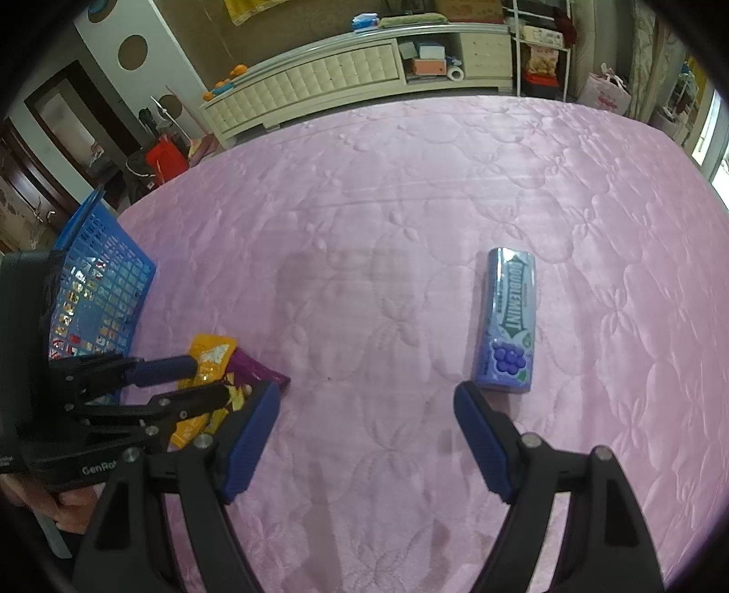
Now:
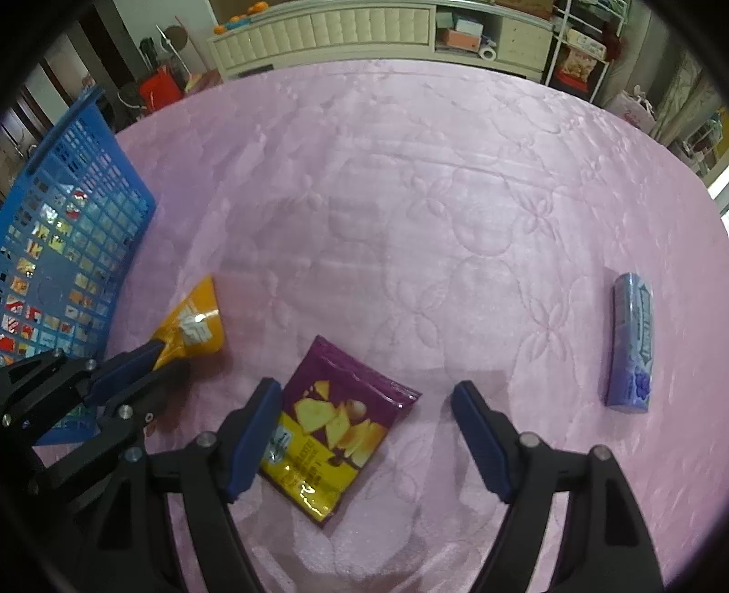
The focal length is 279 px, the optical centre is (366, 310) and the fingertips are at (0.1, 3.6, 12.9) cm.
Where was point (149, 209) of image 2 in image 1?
[151, 271]
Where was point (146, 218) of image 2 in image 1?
[150, 278]
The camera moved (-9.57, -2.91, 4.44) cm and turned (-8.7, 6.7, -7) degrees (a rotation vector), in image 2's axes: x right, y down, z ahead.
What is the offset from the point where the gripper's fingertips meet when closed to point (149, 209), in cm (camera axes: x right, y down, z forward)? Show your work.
In image 1: (151, 271)
Lens distortion: too large to triangulate
Estimated depth ≈ 17.0 cm
Right of the camera ≈ -18.2 cm
Down from the camera ≈ -8.4 cm
From the fingertips = (right, down, depth) − fingertips = (-18.2, -8.4, 17.0) − (0.1, 3.6, 12.9) = (-18.3, -12.0, 4.1) cm
If I closed now, would that point be between the fingertips? no
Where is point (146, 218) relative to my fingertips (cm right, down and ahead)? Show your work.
In image 1: (150, 278)
Lens distortion: too large to triangulate
Estimated depth ≈ 16.9 cm
Right of the camera ≈ -18.2 cm
Down from the camera ≈ -7.6 cm
From the fingertips = (right, down, depth) − fingertips = (-18.2, -7.6, 16.9) − (0.1, 3.6, 12.9) = (-18.3, -11.2, 4.0) cm
If I closed now, would that point be between the fingertips? no
